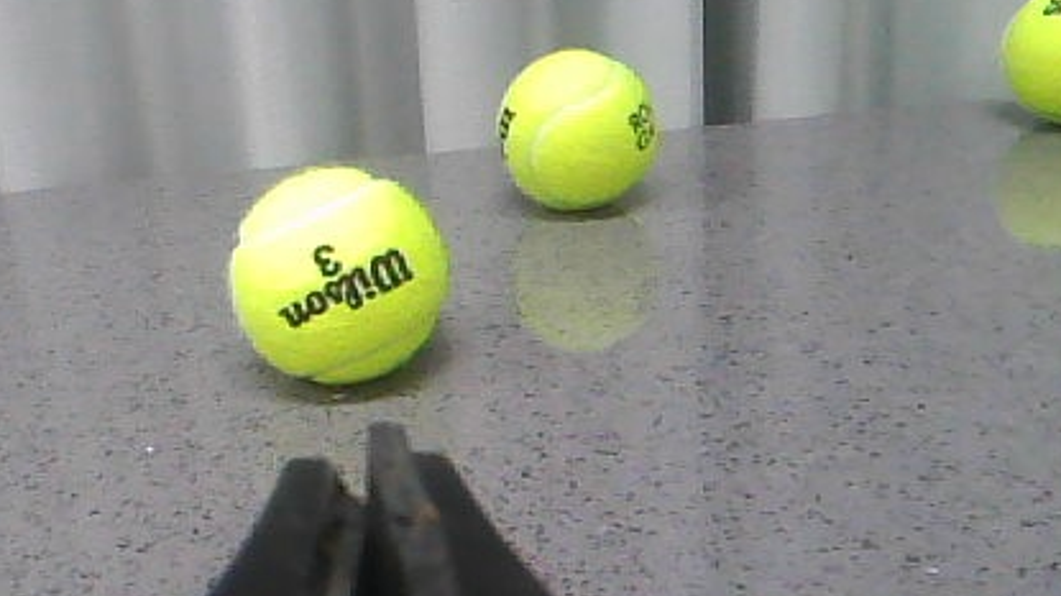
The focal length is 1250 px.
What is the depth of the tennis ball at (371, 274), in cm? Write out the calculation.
True size: about 6.7 cm
Endpoints: (231, 274), (448, 274)
Size in the image = 448 - 231 = 217 px
Depth = focal length * true size / size in the image = 1250 * 6.7 / 217 = 38.6 cm
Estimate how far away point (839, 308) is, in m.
0.417
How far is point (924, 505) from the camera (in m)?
0.302
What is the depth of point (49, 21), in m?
0.656
